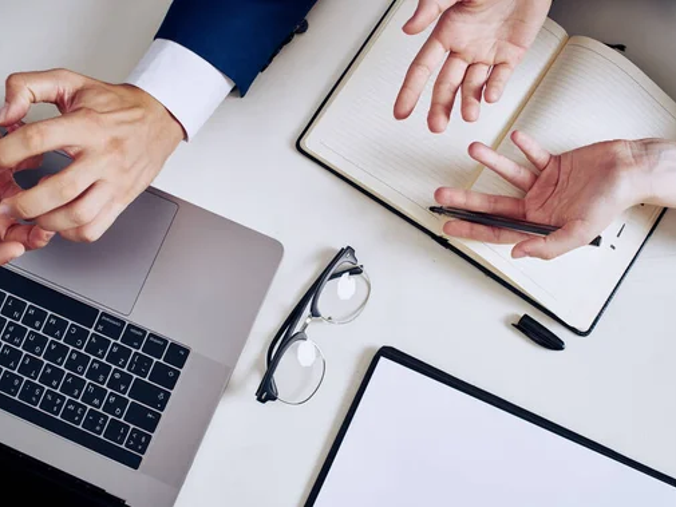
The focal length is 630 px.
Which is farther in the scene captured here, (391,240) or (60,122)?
(391,240)

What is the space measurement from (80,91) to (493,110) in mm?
471

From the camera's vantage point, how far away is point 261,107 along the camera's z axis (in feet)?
2.57

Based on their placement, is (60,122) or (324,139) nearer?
(60,122)

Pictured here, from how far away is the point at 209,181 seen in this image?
0.77 meters

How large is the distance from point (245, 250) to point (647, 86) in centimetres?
52

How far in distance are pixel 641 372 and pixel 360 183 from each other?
401 millimetres

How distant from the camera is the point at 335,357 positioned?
2.44 feet

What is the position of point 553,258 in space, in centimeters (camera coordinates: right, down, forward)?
(25, 1, 73)

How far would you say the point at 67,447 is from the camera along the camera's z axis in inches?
27.3

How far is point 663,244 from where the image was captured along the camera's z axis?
2.52 ft

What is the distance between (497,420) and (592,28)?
1.69 feet

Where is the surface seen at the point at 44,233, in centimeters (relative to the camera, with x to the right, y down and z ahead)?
(-30, -2, 65)

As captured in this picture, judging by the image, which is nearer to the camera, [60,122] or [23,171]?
[60,122]

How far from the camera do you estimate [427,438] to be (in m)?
0.71

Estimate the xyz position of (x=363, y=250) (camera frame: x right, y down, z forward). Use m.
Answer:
(0.03, 0.00, 0.76)

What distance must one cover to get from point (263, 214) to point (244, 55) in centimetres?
19

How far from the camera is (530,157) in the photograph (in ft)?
2.41

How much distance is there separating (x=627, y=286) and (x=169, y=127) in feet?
1.88

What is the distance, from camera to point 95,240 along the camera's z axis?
0.70m

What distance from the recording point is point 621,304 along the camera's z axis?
75cm
